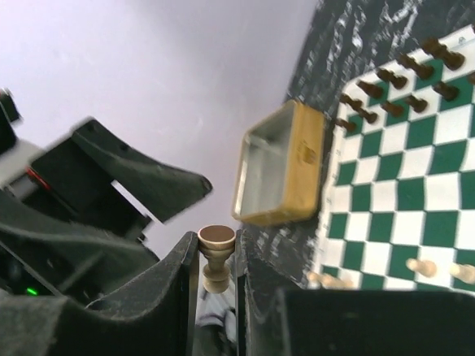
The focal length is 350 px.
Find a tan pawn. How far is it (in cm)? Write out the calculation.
Pixel: (216, 235)
Edge pixels: (216, 225), (216, 293)
Size in the image = 293 - 225 = 68 px
Real size ≈ 3.0 cm
Depth = focal length × real size / size in the image = 350 × 3.0 / 68 = 15.4 cm
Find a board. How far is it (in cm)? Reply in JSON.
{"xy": [451, 186], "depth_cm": 34.6}
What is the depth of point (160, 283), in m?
0.09
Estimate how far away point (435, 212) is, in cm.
35.5
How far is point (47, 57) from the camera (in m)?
0.60
